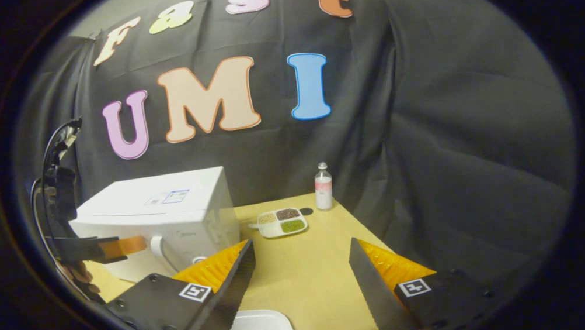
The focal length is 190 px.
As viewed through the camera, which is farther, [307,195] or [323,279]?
[307,195]

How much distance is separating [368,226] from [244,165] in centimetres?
71.6

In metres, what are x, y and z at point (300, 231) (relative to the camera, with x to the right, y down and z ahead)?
(0.025, 0.231, 0.532)

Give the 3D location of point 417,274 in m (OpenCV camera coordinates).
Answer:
(0.072, 0.072, 0.071)

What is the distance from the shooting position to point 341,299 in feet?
0.915

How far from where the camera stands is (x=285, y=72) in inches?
22.95

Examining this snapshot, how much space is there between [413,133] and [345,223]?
485mm

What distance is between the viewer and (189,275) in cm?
7.8

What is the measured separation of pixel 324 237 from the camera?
0.493 meters

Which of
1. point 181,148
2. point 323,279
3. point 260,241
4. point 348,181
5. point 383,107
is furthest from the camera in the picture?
point 348,181

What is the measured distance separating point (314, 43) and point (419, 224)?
980mm

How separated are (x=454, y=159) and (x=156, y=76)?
1.132 meters

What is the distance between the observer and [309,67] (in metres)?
0.591

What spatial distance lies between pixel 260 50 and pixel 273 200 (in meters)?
0.656

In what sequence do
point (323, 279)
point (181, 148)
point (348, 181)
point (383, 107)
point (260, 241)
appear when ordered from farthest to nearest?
point (348, 181)
point (383, 107)
point (181, 148)
point (260, 241)
point (323, 279)

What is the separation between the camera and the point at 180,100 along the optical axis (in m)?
0.530

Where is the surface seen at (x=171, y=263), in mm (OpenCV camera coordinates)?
(-208, 189, 223)

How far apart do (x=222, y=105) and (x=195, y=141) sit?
0.173 metres

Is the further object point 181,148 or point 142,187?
point 181,148

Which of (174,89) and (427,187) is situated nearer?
(174,89)

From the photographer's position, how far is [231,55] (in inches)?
20.38

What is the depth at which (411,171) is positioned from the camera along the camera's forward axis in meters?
0.674

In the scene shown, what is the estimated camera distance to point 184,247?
0.781ft
